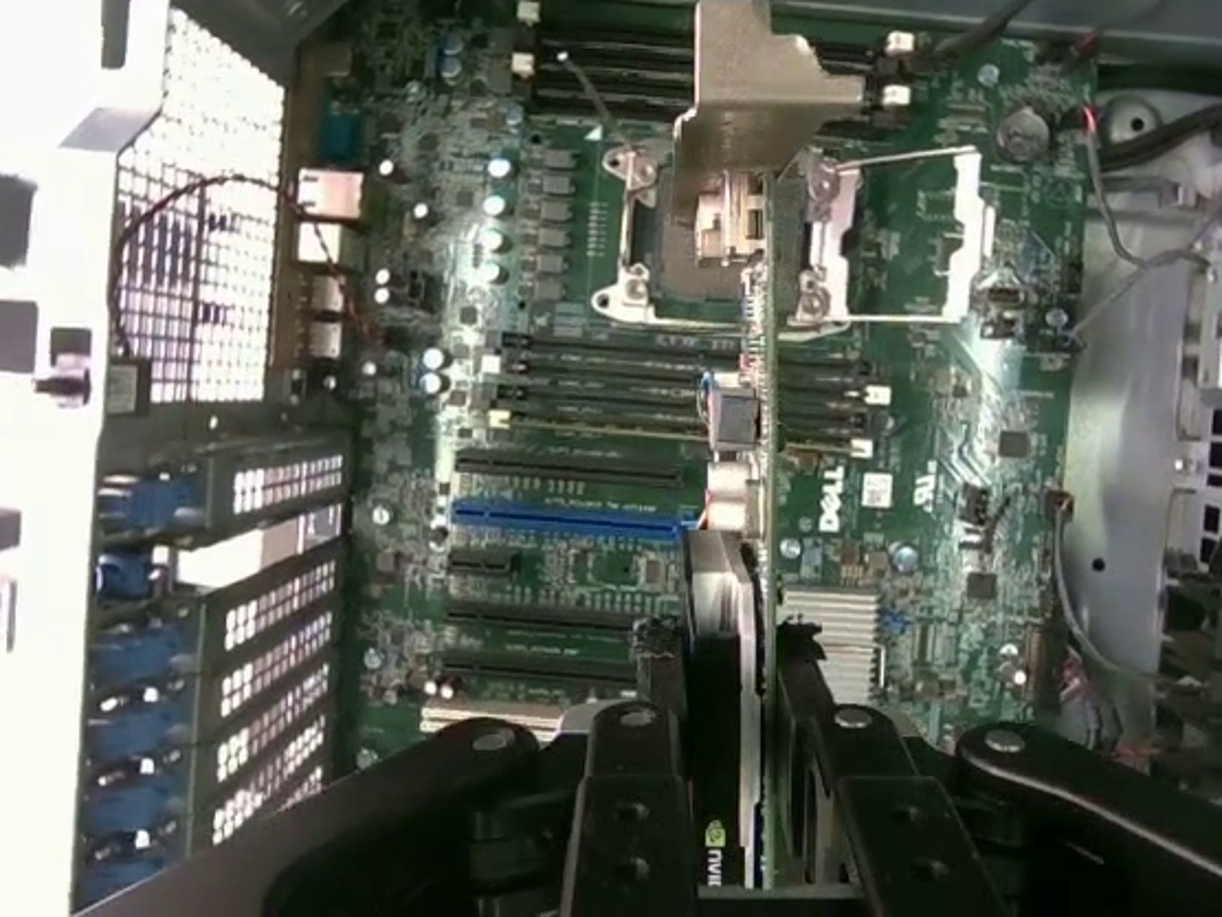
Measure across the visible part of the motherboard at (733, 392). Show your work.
Real size ~ 28.7 cm
Opposite edges: (352, 378), (1068, 406)
Apparent size = sqrt((1068 - 352)**2 + (406 - 378)**2) = 717 px
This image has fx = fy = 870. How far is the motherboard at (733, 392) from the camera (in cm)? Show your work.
Depth = focal length * real size / apparent size = 870 * 28.7 / 717 = 34.8 cm
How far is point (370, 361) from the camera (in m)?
0.34
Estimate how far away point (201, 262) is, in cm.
26.1
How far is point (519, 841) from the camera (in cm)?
9.6
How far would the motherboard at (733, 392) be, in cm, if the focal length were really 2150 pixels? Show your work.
Depth = focal length * real size / apparent size = 2150 * 28.7 / 717 = 86.1 cm
